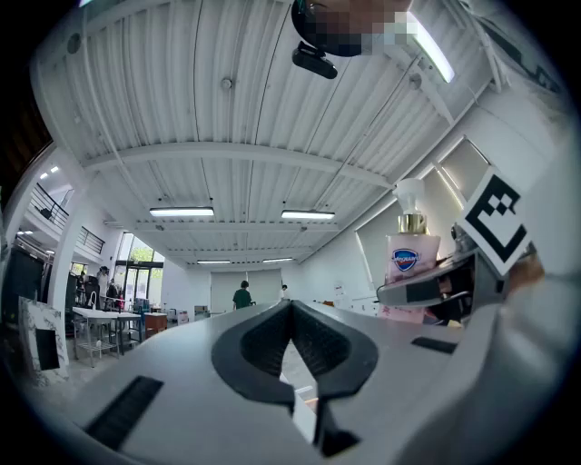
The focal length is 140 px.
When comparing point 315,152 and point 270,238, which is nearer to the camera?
point 315,152

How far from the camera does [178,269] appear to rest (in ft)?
16.137

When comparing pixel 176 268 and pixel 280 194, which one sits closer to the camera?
pixel 280 194

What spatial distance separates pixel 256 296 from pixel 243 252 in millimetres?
1976

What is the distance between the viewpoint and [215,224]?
300.4 centimetres

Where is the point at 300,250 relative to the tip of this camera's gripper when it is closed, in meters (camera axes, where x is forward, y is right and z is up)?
(5.382, 0.488, -0.662)

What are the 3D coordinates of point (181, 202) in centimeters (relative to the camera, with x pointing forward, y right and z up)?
(223.1, -208.1, 57.5)

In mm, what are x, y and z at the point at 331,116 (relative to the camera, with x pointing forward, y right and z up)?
(1377, 541, 1456)

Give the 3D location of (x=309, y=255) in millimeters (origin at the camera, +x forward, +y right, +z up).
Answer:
(6035, 914, -1035)

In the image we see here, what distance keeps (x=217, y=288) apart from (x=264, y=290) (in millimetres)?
1996

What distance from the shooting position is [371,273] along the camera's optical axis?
324.0cm

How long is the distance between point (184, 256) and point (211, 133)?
14.981 ft

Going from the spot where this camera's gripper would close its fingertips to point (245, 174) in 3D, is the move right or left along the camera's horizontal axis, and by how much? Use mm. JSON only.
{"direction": "left", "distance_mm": 688}

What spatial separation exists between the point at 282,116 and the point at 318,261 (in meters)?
5.014

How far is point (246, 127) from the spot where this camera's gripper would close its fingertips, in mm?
1902

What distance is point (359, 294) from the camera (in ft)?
11.385

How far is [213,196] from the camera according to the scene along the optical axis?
2301 millimetres

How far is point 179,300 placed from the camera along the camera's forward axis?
14.904 ft

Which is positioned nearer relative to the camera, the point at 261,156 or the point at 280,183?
the point at 261,156

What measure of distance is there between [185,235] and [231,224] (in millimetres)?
1566

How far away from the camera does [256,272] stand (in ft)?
18.459

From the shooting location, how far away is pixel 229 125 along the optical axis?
130.9cm

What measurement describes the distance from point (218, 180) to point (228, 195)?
0.397 metres

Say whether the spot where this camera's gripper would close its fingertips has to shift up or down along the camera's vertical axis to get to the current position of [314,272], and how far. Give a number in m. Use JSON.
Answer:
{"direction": "down", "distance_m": 1.619}

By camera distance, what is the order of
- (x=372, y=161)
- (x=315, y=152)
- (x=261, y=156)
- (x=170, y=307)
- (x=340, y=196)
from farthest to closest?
1. (x=170, y=307)
2. (x=340, y=196)
3. (x=372, y=161)
4. (x=315, y=152)
5. (x=261, y=156)

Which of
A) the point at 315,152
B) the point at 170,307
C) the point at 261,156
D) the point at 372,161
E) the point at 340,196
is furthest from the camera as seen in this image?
the point at 170,307

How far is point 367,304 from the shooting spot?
102.70 inches
